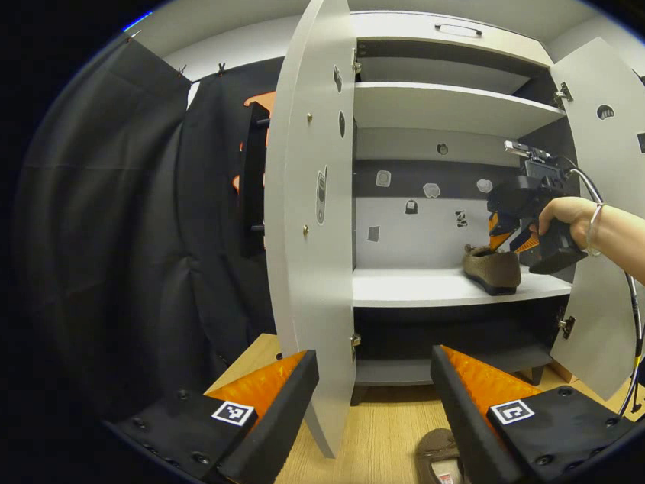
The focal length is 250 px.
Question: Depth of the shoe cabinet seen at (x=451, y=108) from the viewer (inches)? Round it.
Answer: Estimated at 16 inches.

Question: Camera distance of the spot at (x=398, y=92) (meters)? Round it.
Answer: 0.39 meters.

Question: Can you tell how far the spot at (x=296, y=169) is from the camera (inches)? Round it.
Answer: Close to 6 inches.

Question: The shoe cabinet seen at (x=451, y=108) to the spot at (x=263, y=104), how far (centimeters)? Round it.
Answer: It comes to 77 centimeters.

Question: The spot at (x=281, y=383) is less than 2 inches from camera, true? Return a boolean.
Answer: False

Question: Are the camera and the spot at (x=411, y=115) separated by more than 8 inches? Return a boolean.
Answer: True

